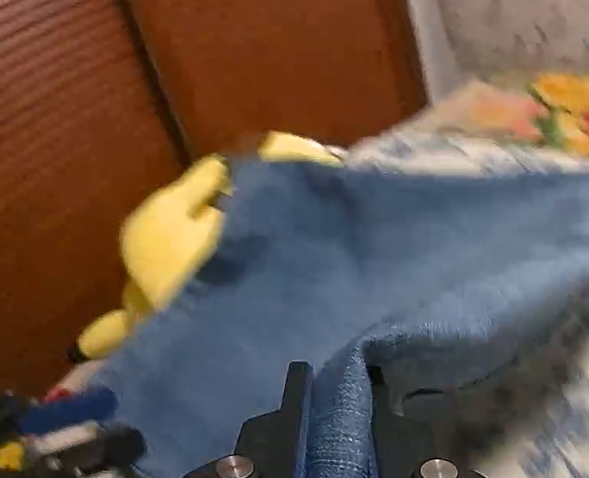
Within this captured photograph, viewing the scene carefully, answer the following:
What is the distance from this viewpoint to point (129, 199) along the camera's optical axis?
856 millimetres

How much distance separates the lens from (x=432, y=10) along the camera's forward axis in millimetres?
2067

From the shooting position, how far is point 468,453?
200 millimetres

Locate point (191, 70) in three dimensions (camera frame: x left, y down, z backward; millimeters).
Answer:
(197, -315, -843)

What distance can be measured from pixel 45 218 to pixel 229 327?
2.027ft

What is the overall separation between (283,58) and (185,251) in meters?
0.574

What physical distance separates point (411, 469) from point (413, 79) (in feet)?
4.581

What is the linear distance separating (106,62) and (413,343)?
2.682ft

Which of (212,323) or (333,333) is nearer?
(333,333)

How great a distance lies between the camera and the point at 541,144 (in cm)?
95.2

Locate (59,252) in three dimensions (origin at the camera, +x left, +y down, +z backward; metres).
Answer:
(0.418, 0.021, -0.775)

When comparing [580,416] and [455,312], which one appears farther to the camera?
[580,416]

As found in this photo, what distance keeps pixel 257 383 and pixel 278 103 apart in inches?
33.68

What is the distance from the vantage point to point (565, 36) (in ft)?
5.524

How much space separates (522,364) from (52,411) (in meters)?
0.264

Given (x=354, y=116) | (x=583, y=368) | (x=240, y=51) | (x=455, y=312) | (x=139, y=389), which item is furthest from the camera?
(x=354, y=116)

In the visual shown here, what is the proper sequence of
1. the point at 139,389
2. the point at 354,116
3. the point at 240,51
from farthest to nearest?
the point at 354,116 > the point at 240,51 > the point at 139,389

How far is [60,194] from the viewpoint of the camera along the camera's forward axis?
758 millimetres

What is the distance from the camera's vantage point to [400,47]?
4.174 feet

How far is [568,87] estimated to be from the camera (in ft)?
3.728

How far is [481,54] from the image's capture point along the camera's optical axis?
203.0 centimetres

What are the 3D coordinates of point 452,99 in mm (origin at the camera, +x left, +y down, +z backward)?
(-437, -395, -1244)

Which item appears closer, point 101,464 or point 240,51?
point 101,464
